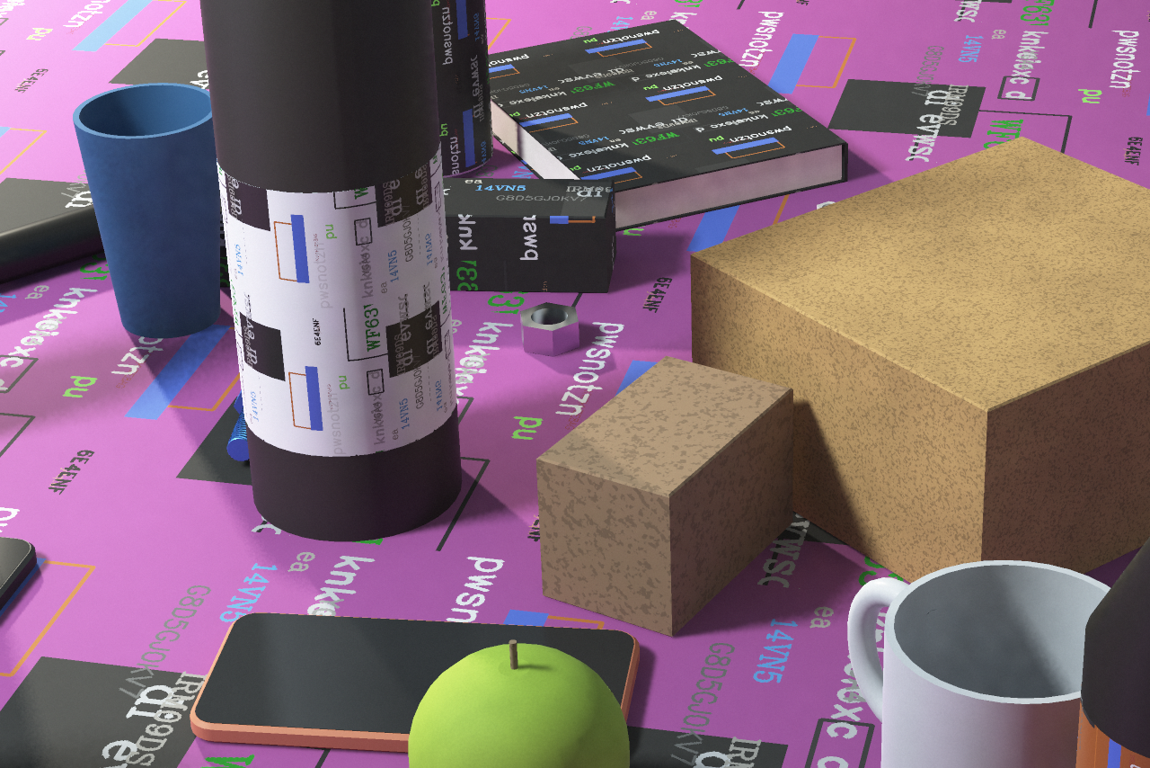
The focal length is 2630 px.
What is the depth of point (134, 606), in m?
1.034
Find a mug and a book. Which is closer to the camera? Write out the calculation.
Mug: pixel (979, 651), depth: about 89.4 cm
Book: pixel (657, 123), depth: about 138.8 cm
Comparison: 89.4 < 138.8
Answer: mug
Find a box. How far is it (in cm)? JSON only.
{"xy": [666, 494], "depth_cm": 97.2}
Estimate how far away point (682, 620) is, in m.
1.004
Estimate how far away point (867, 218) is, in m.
1.106
